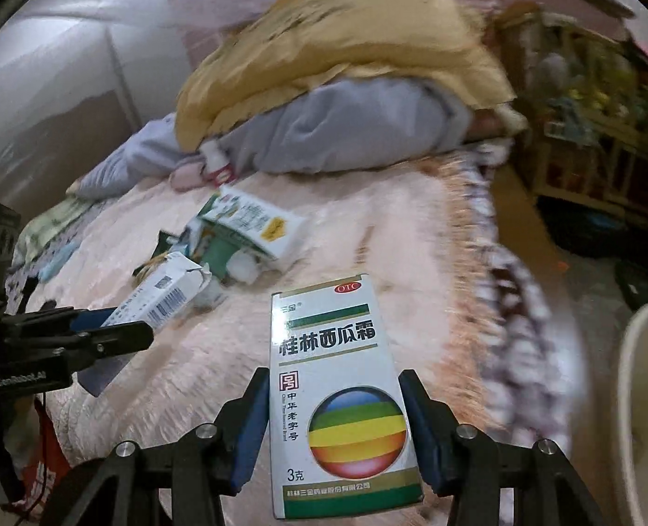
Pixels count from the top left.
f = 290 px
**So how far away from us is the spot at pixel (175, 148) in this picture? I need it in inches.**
about 25.5 in

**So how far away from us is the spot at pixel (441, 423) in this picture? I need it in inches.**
about 2.8 in

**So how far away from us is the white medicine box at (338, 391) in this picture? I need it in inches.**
about 3.7 in

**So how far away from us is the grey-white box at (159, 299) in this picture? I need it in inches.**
about 6.6 in

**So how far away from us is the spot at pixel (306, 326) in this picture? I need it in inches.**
about 4.6 in

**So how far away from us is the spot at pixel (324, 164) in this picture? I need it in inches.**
about 15.4 in

